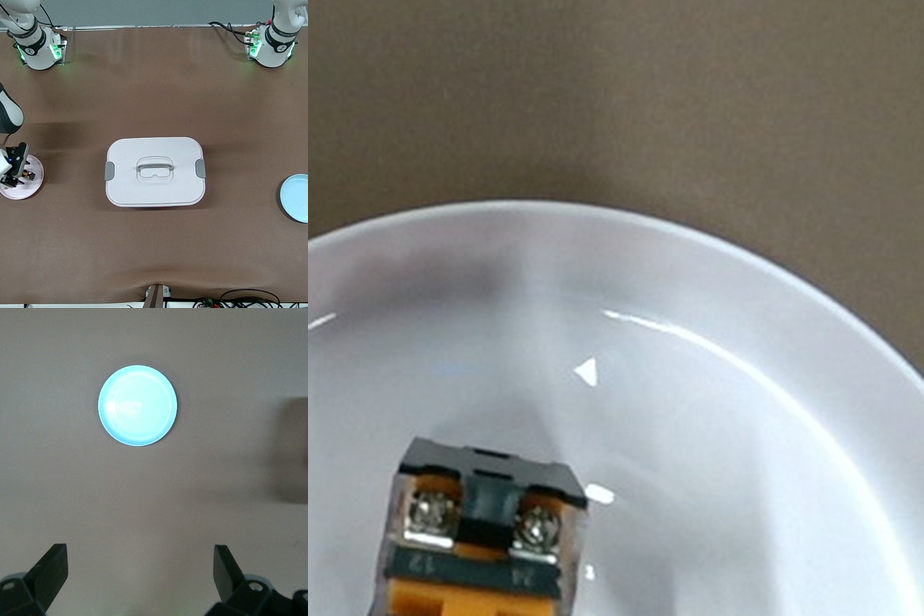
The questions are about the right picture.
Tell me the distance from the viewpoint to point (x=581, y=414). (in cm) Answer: about 16.0 cm
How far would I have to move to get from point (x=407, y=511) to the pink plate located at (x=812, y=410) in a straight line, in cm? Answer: about 7.3 cm
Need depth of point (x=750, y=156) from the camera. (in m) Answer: about 0.173 m
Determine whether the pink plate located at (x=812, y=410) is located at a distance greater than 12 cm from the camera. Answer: yep
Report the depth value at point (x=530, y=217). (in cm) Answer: about 14.9 cm
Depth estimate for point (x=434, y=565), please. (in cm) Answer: about 12.9 cm
